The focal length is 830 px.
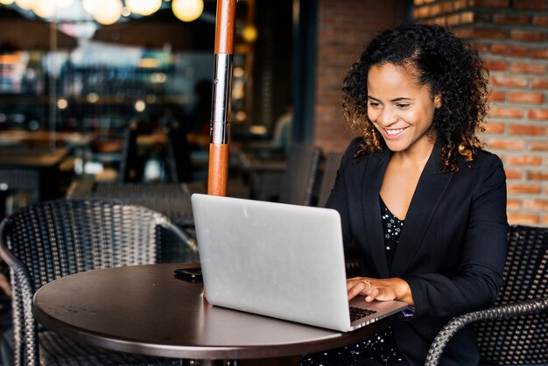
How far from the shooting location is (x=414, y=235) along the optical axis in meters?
2.41

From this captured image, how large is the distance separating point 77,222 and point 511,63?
2.39 m

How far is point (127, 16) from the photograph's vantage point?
30.1 feet

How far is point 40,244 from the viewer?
3051mm

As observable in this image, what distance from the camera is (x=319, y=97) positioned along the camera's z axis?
8.22 metres

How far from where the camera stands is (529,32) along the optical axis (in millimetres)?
4289

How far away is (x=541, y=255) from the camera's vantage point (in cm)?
286

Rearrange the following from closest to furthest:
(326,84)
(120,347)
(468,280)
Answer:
(120,347)
(468,280)
(326,84)

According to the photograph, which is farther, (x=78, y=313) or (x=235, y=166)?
(x=235, y=166)

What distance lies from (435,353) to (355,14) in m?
6.46

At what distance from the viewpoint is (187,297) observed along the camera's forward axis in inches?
85.1

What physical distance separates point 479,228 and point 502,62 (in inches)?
85.3

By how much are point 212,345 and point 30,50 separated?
8.02 m

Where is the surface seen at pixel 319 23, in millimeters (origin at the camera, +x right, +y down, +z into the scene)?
(455, -1582, 8242)

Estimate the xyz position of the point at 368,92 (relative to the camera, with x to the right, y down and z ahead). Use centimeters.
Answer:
(28, -27, 246)

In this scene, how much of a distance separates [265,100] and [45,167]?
4.16 meters

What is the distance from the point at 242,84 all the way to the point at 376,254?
7480 millimetres

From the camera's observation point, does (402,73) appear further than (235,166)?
No

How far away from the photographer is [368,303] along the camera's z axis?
205 centimetres

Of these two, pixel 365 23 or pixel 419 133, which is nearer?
pixel 419 133

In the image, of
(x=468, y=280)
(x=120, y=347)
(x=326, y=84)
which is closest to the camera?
(x=120, y=347)

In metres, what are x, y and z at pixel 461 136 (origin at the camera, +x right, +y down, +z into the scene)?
(0.57, -0.14, 2.52)

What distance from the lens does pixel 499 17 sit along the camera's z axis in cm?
423
